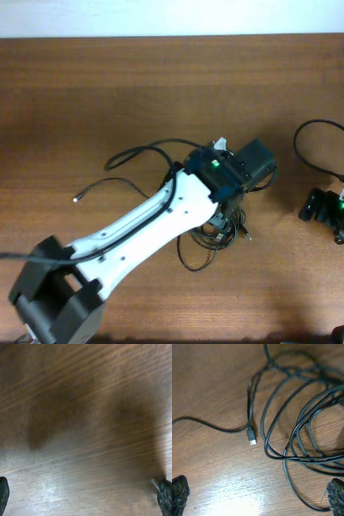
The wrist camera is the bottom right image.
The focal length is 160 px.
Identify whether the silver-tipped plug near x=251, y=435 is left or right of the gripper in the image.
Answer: Left
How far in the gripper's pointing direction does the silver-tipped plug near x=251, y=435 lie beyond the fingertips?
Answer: ~12.2 cm
